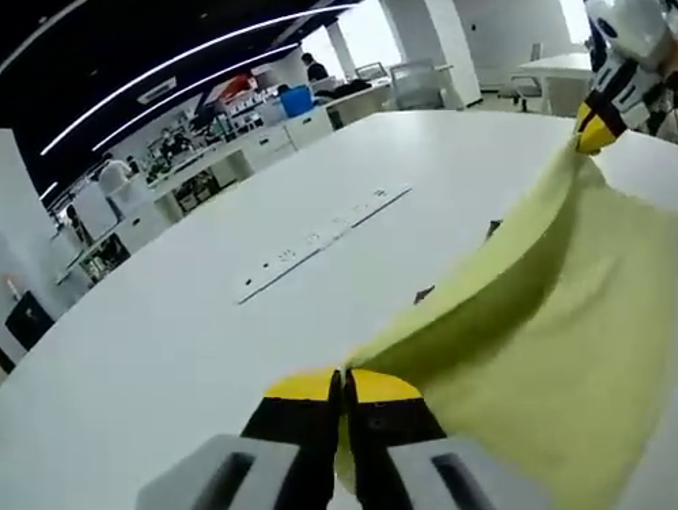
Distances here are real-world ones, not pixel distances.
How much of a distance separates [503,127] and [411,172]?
0.887 feet

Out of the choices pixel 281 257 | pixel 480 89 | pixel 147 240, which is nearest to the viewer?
pixel 281 257

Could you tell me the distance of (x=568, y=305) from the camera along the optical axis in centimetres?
14.8

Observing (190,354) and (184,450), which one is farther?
(190,354)

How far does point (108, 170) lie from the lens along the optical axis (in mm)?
2831

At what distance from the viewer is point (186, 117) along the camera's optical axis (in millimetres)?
5133

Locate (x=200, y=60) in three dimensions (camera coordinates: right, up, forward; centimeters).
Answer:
(-280.9, 391.1, 433.5)

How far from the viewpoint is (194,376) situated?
257mm

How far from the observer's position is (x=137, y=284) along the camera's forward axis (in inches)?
20.87

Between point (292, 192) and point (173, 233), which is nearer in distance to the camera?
point (292, 192)

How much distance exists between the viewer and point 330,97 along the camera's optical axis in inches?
94.48

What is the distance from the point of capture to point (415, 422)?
7.3 cm

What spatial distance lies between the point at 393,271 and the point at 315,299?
83 mm

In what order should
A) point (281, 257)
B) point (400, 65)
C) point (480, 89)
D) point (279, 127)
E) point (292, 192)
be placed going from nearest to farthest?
point (281, 257), point (292, 192), point (279, 127), point (400, 65), point (480, 89)

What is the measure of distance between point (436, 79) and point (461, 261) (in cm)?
268.6

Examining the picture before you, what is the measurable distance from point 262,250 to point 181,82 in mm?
6499

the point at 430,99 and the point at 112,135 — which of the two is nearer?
the point at 430,99

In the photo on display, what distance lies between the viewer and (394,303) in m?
0.248

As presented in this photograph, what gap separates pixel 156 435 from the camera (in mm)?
201

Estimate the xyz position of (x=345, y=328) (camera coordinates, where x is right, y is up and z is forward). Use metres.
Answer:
(0.006, -0.064, 0.245)

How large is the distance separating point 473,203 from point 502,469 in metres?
0.325

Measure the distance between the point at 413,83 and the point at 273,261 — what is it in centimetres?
271.3

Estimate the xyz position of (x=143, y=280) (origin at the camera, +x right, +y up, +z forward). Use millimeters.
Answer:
(-439, -60, 537)
